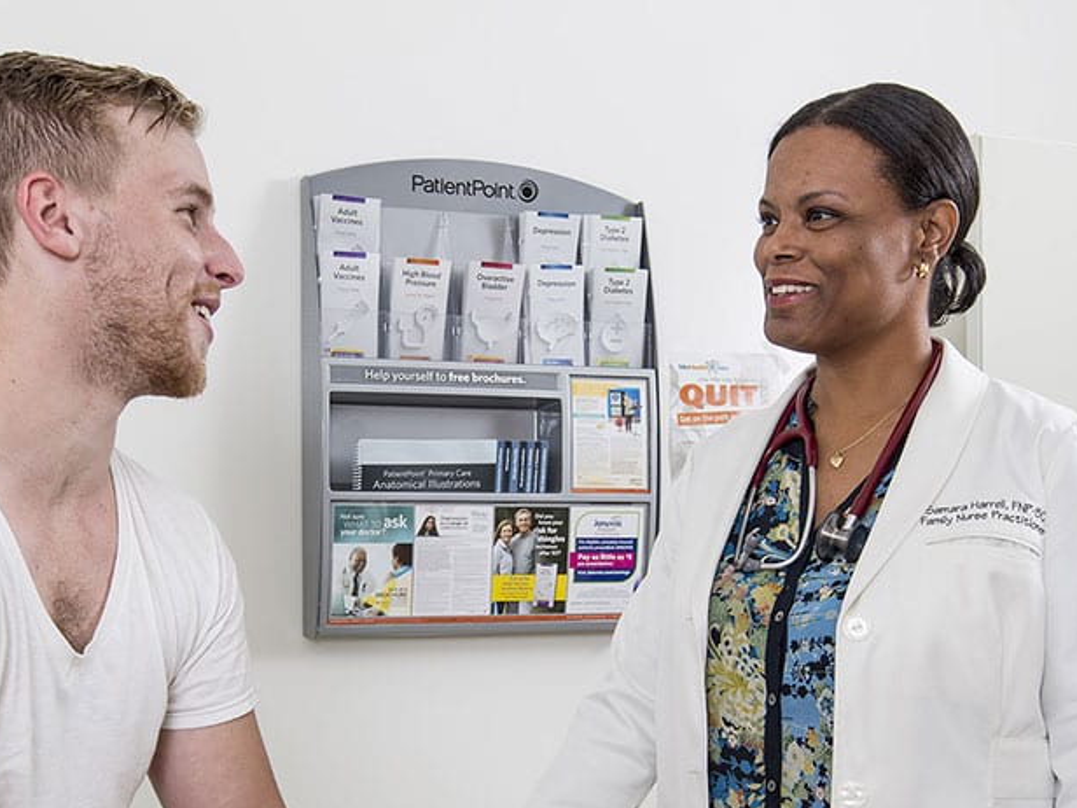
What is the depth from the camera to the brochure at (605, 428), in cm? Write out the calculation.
Edge pixels: (608, 377), (608, 493)
Actual size across the view ≈ 18.2 cm
Size in the image = 493 - 377 = 116 px
Focal length ≈ 1340 px
Distance from the camera = focal length × actual size / size in the image = 1340 × 18.2 / 116 = 210.2 cm
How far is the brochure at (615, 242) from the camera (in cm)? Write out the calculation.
Edge pixels: (580, 241), (643, 241)
Actual size across the view ≈ 9.9 cm
Size in the image = 643 - 580 = 63 px
Distance from the camera = focal length × actual size / size in the image = 1340 × 9.9 / 63 = 210.6 cm
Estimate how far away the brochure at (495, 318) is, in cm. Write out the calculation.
Edge pixels: (495, 261), (487, 363)
Actual size across the view ≈ 15.6 cm
Size in the image = √((495 - 487)² + (363 - 261)²) = 102 px
Distance from the camera = focal length × actual size / size in the image = 1340 × 15.6 / 102 = 204.9 cm
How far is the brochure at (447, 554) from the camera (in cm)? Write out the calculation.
Edge pixels: (451, 504), (451, 617)
Actual size across the view ≈ 17.0 cm
Size in the image = 617 - 504 = 113 px
Distance from the camera = focal length × actual size / size in the image = 1340 × 17.0 / 113 = 201.6 cm
